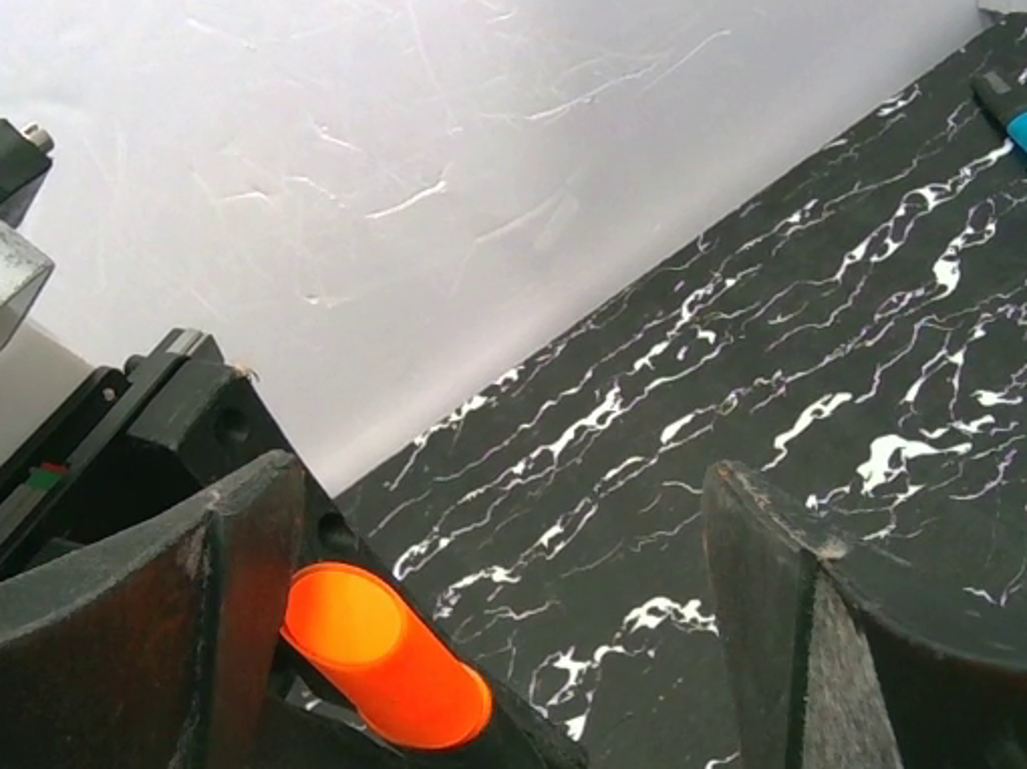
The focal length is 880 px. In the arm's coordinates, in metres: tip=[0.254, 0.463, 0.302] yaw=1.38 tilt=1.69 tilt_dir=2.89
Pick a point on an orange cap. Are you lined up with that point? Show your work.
Orange cap: at (357, 633)
Spot straight below the gripper: below the picture
Offset right in the picture ≈ -0.030 m
Offset up in the picture ≈ -0.017 m (as if seen from straight overhead; perspective puts the point's pixel above the landing spot)
Picture right, in the arm's axes = (cos(yaw), sin(yaw)) = (cos(1.38), sin(1.38)) = (0.190, 0.982)
Picture up, in the arm's axes = (-sin(yaw), cos(yaw)) = (-0.982, 0.190)
Move = offset right × picture right + offset up × picture up = -0.030 × (0.190, 0.982) + (-0.017) × (-0.982, 0.190) = (0.011, -0.033) m
Goal = tip + move = (0.254, 0.463) + (0.011, -0.033) = (0.265, 0.430) m
Length of the move = √(0.011² + (-0.033)²) = 0.035 m
Lined up (within 0.02 m)? 0.035 ≥ 0.02, so no
